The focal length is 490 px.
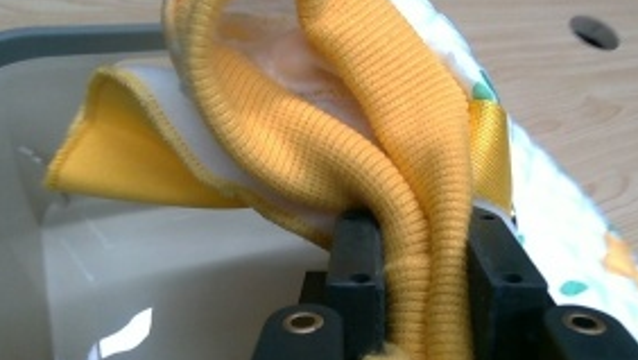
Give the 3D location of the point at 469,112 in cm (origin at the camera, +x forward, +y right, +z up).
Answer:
(11.6, 3.6, 1.6)

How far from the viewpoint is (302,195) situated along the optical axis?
0.105 metres

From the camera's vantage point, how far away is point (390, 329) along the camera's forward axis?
0.287ft

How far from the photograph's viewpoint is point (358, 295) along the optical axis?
0.076m

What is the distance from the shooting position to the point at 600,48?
0.424 meters

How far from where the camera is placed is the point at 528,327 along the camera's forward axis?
7.2 cm

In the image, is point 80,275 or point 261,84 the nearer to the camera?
point 261,84

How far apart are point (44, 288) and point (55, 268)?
0.011 metres

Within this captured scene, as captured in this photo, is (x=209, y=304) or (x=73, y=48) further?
(x=209, y=304)

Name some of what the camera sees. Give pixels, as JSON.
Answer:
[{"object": "printed white cloth", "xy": [578, 236]}]

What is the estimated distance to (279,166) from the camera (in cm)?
10.1

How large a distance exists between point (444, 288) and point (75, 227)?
0.210 meters

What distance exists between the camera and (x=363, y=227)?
0.314 feet

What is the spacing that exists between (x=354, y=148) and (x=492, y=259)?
0.034m

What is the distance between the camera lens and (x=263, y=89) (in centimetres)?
10.2

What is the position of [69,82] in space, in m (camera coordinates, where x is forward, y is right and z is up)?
(0.216, -0.102, 0.039)

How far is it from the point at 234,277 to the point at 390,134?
0.533 feet

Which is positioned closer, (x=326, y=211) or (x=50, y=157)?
(x=326, y=211)
